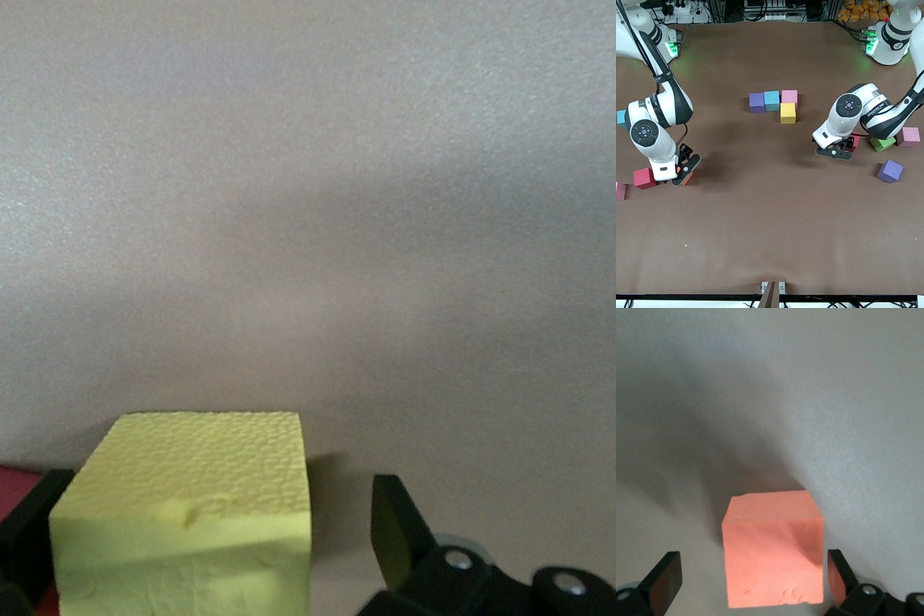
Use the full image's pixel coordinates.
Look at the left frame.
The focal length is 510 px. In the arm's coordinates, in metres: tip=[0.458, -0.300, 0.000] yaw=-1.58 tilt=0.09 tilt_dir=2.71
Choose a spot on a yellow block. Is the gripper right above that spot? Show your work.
Yellow block: pixel (188, 513)
Where the gripper would land: (226, 487)
Gap right in the image: about -0.003 m
Gap up in the image: about 0.025 m (as if seen from straight overhead; perspective puts the point's pixel below the landing spot)
Image right, in the arm's axes = (cos(yaw), sin(yaw)) = (cos(-1.58), sin(-1.58)) = (-0.009, -1.000)
Image up, in the arm's axes = (-sin(yaw), cos(yaw)) = (1.000, -0.009)
Move = gap right * image right + gap up * image up = -0.003 * (-0.009, -1.000) + 0.025 * (1.000, -0.009) = (0.025, 0.003) m
Target = tip + move = (0.458, -0.300) + (0.025, 0.003) = (0.483, -0.297) m
Length of the move = sqrt(0.025^2 + 0.003^2) = 0.025 m
Lined up (within 0.02 m)? 0.025 >= 0.02, so no
